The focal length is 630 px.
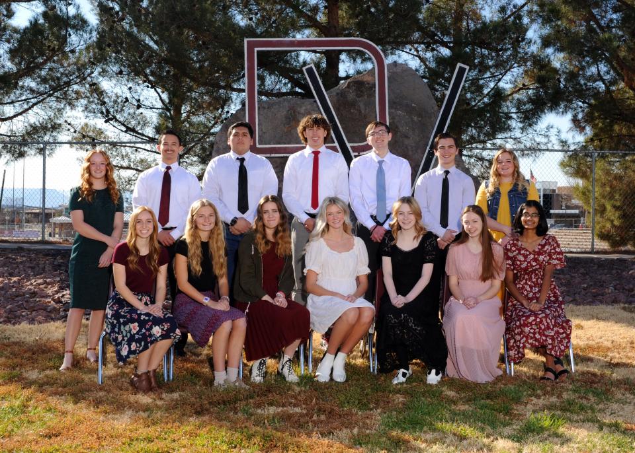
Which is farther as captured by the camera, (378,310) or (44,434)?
(378,310)

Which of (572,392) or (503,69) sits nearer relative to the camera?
(572,392)

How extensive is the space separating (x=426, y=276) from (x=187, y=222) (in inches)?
69.6

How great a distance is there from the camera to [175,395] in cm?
393

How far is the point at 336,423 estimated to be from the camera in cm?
342

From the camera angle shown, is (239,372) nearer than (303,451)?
No

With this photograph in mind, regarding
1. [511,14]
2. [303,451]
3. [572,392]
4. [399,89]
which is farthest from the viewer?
[511,14]

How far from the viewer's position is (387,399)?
388 cm

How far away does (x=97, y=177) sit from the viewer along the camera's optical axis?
468 cm

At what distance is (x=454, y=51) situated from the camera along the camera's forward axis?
9352 mm

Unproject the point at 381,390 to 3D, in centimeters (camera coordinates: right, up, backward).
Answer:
(42, -107, -411)

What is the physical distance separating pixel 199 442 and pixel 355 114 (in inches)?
229

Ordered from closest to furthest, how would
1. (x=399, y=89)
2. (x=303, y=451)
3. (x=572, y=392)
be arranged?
(x=303, y=451) → (x=572, y=392) → (x=399, y=89)

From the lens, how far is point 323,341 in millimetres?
5215

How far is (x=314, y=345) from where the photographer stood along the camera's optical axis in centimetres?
549

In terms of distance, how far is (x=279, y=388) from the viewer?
4.08 metres

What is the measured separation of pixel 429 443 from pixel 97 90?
8.91 m

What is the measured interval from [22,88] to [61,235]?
8.51ft

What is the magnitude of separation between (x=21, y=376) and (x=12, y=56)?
753 cm

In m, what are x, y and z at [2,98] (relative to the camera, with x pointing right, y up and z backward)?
(-5.16, 2.10, -10.31)

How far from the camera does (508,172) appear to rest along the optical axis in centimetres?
496

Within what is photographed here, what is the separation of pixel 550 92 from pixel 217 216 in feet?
23.5

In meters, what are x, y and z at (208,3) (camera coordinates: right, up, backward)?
(-1.57, 3.21, -9.02)
